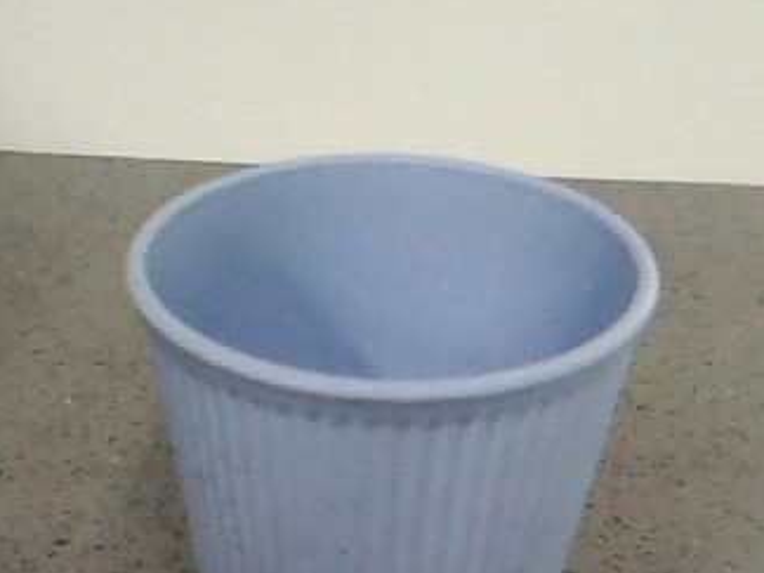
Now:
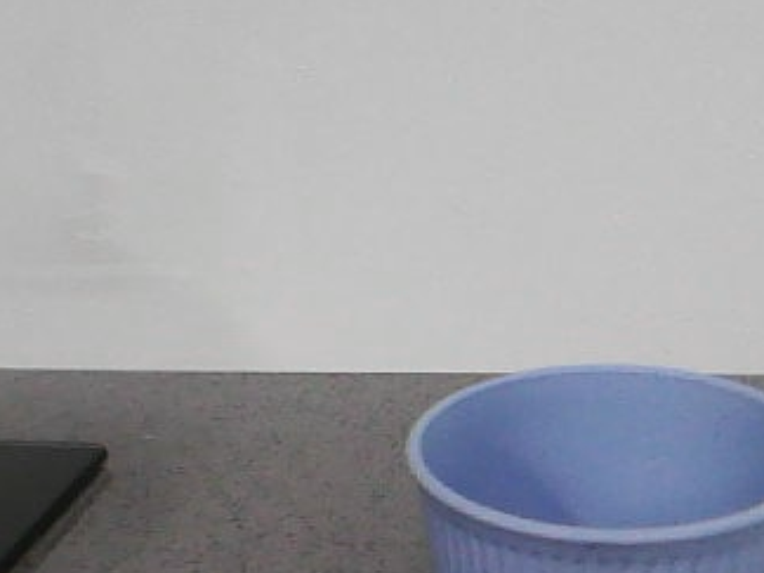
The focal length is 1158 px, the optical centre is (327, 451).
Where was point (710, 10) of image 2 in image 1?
out of view
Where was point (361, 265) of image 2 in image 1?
[137, 25]
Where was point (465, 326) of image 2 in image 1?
[260, 107]
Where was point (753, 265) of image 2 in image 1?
[580, 50]
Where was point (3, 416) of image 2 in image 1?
out of view
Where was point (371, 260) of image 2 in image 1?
[148, 19]
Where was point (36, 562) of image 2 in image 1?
out of view
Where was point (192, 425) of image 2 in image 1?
out of view
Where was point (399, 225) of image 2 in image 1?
out of view
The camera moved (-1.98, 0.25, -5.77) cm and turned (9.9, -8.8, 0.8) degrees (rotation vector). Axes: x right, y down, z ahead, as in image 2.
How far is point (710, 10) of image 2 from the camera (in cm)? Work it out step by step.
In image 1: out of view, so can't triangulate
Depth by eye ≈ 47.1 cm
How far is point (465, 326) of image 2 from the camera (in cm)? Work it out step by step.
In image 1: (260, 107)
Lens distortion: small
Corrected for the turn = (260, 107) rotated by (-9.9, 8.8, -0.8) degrees = (435, 316)
Shift in x = 435 - 465 = -30 px
Pixels from centre = 435 - 327 = 108 px
Depth = (focal length · move right - pixels from centre · move ahead) / shift = (1158 · (-1.98) - 108 · (-5.77)) / (-30) = (-2292.84 - (-623.16)) / (-30) = -1669.68 / (-30) = 55.7 cm
